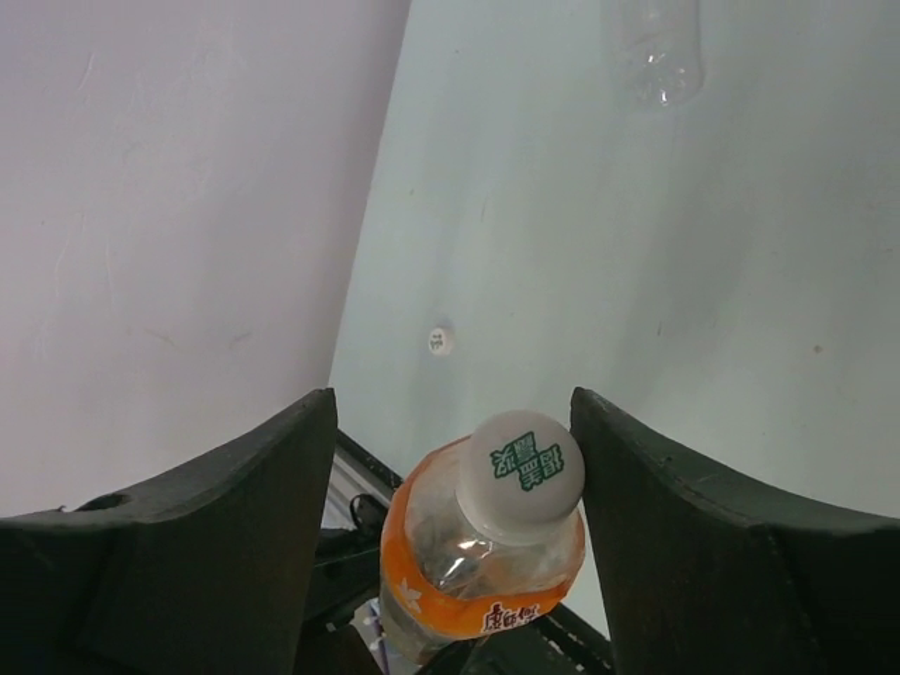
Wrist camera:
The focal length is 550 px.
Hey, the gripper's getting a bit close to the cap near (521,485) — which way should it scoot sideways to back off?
Left
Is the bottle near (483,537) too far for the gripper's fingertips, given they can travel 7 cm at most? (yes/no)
No
